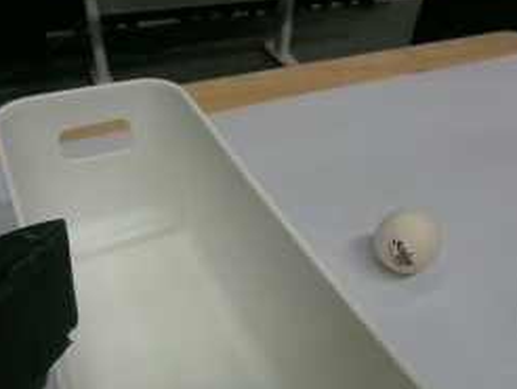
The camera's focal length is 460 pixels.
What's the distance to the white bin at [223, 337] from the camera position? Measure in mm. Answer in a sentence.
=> The distance from the camera to the white bin at [223, 337] is 249 millimeters.
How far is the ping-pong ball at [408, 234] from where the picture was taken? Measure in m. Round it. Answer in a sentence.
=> The ping-pong ball at [408, 234] lies at roughly 0.27 meters from the camera.
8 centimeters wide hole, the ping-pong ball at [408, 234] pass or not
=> yes
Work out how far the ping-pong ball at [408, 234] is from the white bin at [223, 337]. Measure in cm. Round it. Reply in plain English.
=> Straight-line distance, the ping-pong ball at [408, 234] to the white bin at [223, 337]: 12 centimeters.
